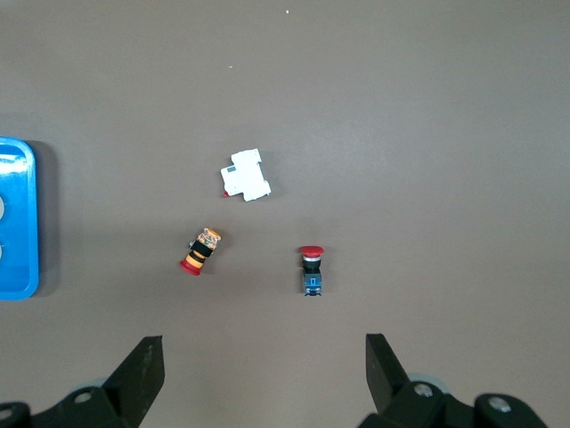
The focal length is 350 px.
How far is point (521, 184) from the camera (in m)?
0.591
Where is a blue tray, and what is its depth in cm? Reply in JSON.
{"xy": [19, 205], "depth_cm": 57.1}
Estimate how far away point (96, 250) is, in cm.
58.5
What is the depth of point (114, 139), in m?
0.567
